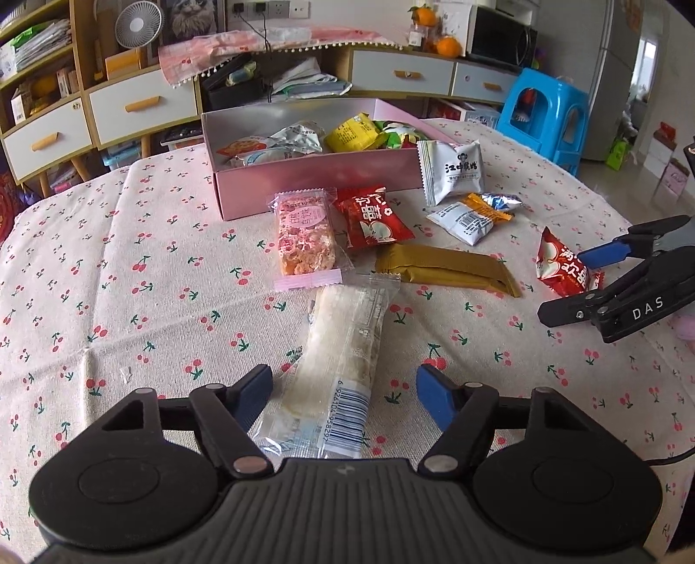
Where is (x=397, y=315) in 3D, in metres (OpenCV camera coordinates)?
(0.031, 0.012, 0.192)

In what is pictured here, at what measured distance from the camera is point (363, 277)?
197 millimetres

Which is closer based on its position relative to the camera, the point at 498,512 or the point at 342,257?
the point at 498,512

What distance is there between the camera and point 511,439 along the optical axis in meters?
0.143

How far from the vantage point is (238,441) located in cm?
6.9

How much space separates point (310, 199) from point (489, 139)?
390mm

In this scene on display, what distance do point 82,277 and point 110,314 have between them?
0.215ft

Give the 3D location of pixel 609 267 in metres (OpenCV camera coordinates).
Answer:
(0.280, -0.029, 0.256)

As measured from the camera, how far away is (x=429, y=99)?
1418 mm

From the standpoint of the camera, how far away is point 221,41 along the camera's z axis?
0.760 meters

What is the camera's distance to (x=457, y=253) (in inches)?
9.04

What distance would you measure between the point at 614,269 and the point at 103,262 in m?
0.493

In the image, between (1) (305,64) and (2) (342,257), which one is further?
(1) (305,64)

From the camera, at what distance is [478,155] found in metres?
0.290

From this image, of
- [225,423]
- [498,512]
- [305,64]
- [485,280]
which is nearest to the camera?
[498,512]

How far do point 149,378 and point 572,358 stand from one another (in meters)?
0.269

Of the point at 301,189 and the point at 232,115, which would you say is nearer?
the point at 301,189

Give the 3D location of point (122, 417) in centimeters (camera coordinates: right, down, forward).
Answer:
(-6.5, 3.6, 7.3)

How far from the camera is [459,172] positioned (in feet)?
0.930

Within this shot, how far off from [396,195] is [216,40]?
3.252 feet

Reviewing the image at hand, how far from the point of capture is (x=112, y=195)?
289 mm

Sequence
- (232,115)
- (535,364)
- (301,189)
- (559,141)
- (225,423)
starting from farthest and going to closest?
(559,141)
(232,115)
(301,189)
(535,364)
(225,423)

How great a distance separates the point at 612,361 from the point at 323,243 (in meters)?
0.228
